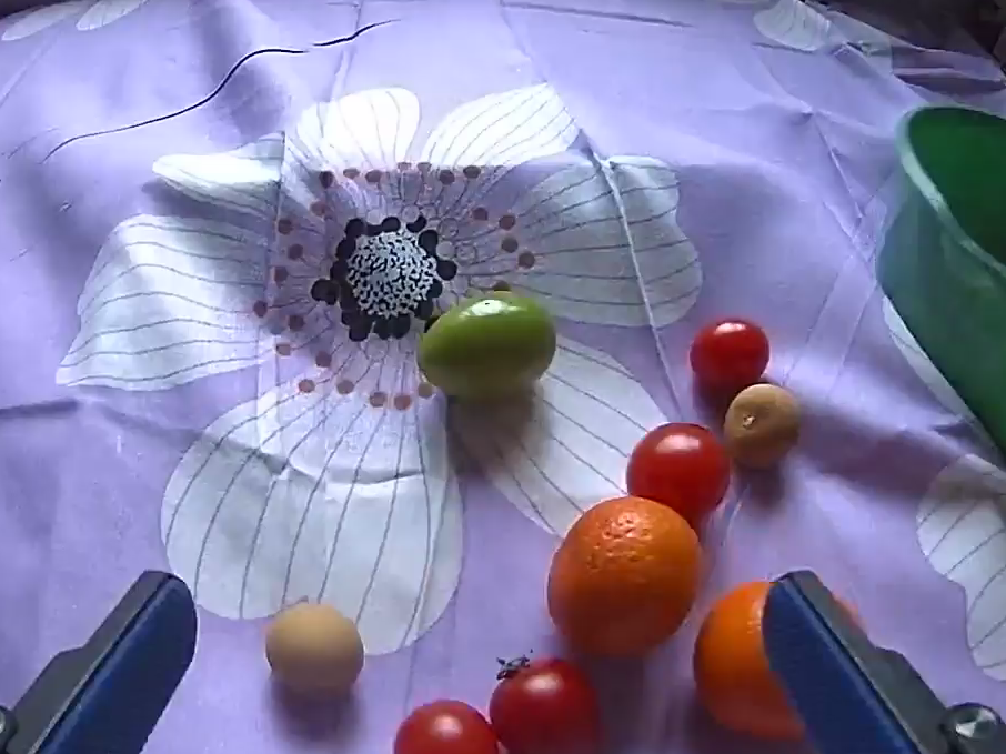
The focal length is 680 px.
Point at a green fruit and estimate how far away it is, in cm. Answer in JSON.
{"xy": [488, 347], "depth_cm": 21.3}
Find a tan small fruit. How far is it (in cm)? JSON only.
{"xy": [760, 416], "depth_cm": 20.6}
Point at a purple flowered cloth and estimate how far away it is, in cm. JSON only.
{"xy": [99, 317], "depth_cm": 20.2}
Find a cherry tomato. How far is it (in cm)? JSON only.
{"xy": [444, 747], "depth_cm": 13.4}
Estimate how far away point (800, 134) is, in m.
0.324
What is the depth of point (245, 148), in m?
0.281
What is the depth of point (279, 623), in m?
0.154
